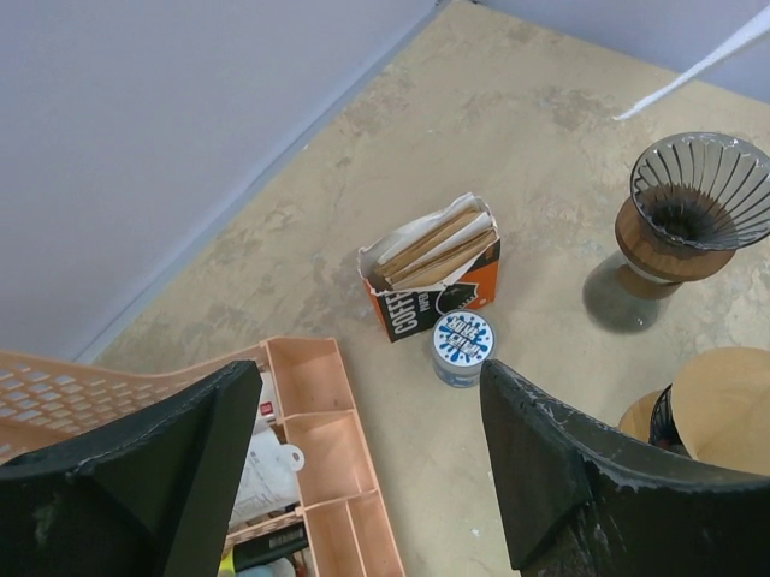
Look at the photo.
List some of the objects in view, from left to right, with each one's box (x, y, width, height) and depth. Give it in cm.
pink organizer tray: [0, 338, 404, 239]; 42.5 cm
orange and black box: [359, 213, 141, 128]; 49.3 cm
small round tin: [431, 309, 65, 79]; 46.7 cm
brown paper coffee filter: [671, 347, 99, 129]; 31.0 cm

